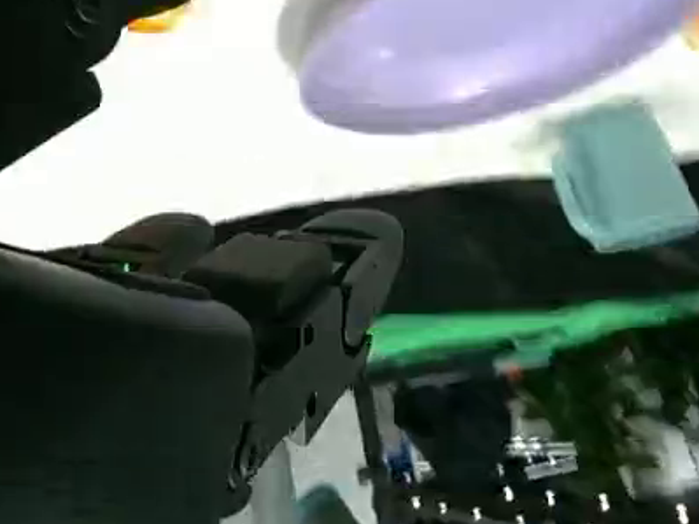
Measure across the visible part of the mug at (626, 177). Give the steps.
True span ≈ 8.6 cm
Endpoints: (563, 207), (671, 157)
Apparent span = √((671 - 563)² + (207 - 157)²) = 119 px
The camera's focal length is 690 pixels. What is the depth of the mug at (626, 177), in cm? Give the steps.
Distance from the camera = focal length × true span / apparent span = 690 × 8.6 / 119 = 49.9 cm
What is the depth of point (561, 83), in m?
0.410
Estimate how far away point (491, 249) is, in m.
0.935
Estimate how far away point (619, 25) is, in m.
0.368
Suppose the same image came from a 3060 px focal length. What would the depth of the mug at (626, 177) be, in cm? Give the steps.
Distance from the camera = focal length × true span / apparent span = 3060 × 8.6 / 119 = 221.1 cm
